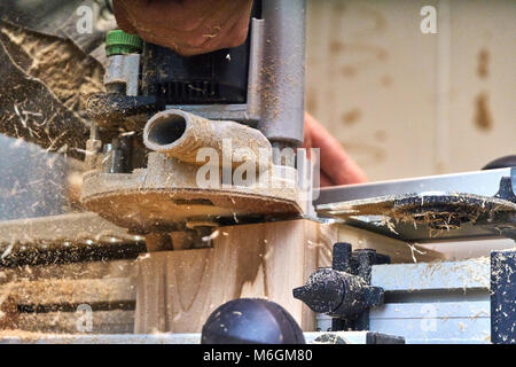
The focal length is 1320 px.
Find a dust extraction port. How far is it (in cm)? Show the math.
Pixel: (166, 130)
Opposite edges: (148, 139), (185, 120)
Size in the image = √((185 - 148)² + (139 - 120)²) = 42 px
Physical size ≈ 2.9 cm
Depth = focal length · physical size / size in the image = 1320 · 2.9 / 42 = 91.1 cm
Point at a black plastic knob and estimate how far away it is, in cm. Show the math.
Pixel: (251, 323)
Opposite edges: (204, 323), (298, 326)
Size in the image = √((298 - 204)² + (326 - 323)²) = 94 px
Physical size ≈ 5.6 cm
Depth = focal length · physical size / size in the image = 1320 · 5.6 / 94 = 78.6 cm
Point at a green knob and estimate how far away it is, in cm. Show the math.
Pixel: (123, 44)
Opposite edges: (106, 43), (142, 44)
Size in the image = √((142 - 106)² + (44 - 43)²) = 36 px
Physical size ≈ 2.9 cm
Depth = focal length · physical size / size in the image = 1320 · 2.9 / 36 = 106.3 cm
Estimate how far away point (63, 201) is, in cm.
118.7
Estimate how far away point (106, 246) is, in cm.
114.3
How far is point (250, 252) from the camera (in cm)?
102.7
